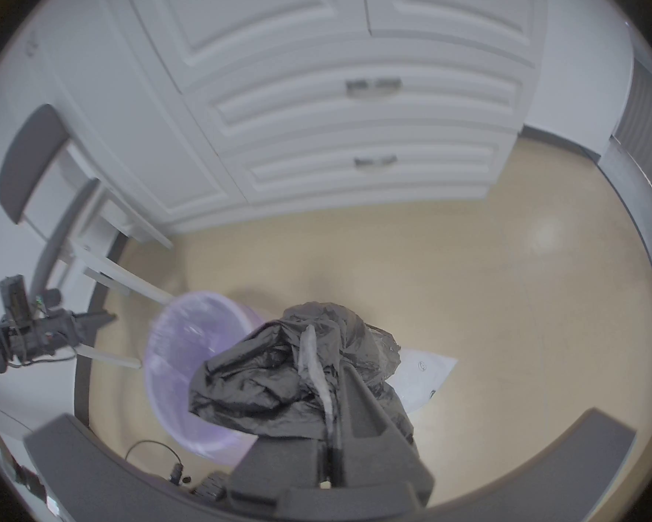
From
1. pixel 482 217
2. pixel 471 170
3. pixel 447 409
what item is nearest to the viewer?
pixel 447 409

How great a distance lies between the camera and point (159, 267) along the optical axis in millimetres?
659

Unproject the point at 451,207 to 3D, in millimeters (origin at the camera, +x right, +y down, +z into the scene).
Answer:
(405, -173, 540)

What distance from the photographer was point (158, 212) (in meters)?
0.584

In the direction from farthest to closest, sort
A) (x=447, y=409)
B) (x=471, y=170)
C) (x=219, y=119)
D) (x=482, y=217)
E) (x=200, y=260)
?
(x=200, y=260)
(x=482, y=217)
(x=471, y=170)
(x=219, y=119)
(x=447, y=409)

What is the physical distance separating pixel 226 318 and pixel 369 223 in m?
0.457

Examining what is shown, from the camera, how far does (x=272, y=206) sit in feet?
2.021

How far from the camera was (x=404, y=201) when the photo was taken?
0.580 meters

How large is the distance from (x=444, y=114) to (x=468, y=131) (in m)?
0.083

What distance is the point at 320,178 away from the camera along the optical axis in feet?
1.662

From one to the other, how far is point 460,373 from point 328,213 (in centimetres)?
56.7

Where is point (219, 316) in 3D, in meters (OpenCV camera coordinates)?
(-0.170, 0.088, 0.274)

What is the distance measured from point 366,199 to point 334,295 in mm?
318

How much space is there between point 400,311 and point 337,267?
0.197 metres

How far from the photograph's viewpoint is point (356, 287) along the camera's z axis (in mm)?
475

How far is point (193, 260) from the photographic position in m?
0.631

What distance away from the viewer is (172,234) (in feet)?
2.379

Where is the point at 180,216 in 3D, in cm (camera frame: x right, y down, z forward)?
(-55.9, -17.4, 61.6)

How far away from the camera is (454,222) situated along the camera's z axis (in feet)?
1.684

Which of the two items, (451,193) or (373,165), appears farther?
(451,193)

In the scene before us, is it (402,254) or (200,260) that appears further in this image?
(200,260)

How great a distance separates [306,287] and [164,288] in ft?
1.892

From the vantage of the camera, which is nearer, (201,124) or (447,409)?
(447,409)
